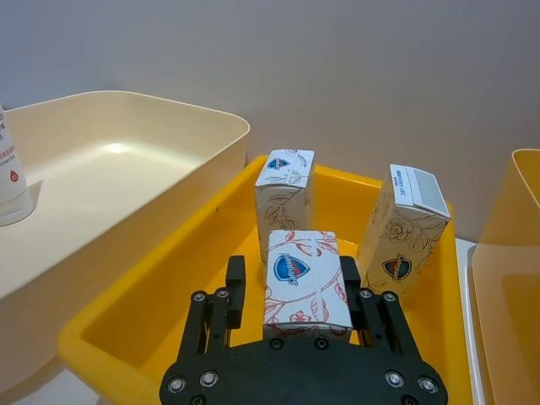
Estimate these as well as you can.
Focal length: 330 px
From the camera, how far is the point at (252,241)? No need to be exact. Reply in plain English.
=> The z-distance from the camera to the point at (252,241) is 32 cm.
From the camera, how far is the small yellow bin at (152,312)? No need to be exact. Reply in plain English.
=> The z-distance from the camera to the small yellow bin at (152,312) is 20 cm.
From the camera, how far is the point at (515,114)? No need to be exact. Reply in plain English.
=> The z-distance from the camera to the point at (515,114) is 29 cm.
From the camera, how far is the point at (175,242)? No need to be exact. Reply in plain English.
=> The z-distance from the camera to the point at (175,242) is 21 cm.
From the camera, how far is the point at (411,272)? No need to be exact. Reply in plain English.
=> The z-distance from the camera to the point at (411,272) is 23 cm.
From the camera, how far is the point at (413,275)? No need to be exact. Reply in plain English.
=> The z-distance from the camera to the point at (413,275) is 23 cm.
